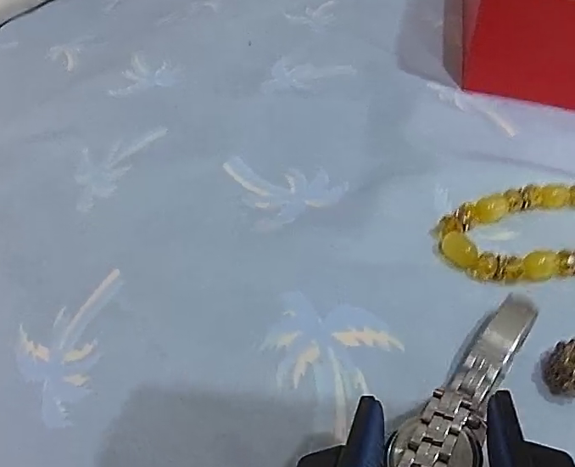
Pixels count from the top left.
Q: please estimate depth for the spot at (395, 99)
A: Roughly 25.0 centimeters from the viewpoint.
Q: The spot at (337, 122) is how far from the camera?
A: Around 23.8 centimeters.
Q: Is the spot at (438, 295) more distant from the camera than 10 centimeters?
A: Yes
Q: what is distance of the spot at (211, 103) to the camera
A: 25.4 centimeters or so.
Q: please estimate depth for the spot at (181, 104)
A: It's 25.5 centimeters away.
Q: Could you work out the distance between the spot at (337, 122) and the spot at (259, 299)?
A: 10.3 centimeters or so.
